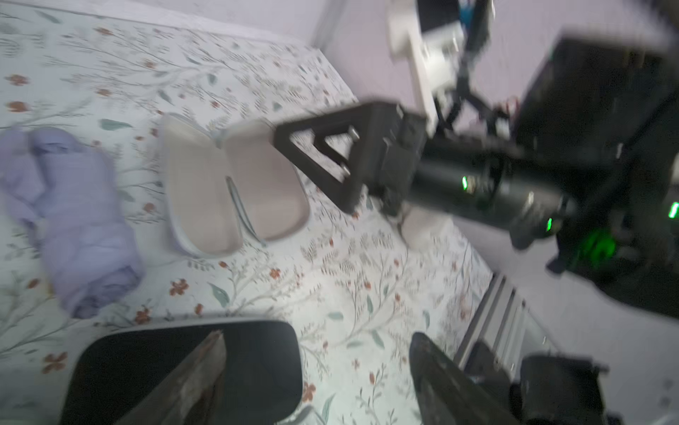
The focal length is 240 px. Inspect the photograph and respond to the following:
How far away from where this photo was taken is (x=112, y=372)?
180 millimetres

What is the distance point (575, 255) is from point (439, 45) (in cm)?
15.5

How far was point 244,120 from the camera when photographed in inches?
15.67

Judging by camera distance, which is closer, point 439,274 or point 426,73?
point 426,73

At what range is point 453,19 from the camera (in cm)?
15.4

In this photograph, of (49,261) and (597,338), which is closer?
(49,261)

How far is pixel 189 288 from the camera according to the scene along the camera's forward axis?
0.245 meters

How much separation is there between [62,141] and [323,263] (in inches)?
11.81

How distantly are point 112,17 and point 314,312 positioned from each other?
0.538 metres

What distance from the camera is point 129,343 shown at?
0.632 feet

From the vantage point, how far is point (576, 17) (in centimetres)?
37.7

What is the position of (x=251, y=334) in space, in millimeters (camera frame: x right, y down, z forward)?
(-75, 121, 248)

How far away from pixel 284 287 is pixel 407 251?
0.252 meters

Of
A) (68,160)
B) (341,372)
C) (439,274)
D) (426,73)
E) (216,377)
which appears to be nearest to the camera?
(216,377)

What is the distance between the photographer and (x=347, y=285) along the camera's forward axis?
0.334 m

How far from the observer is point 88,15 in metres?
0.364

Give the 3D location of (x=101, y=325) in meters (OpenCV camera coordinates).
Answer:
(-0.188, 0.092, 0.202)
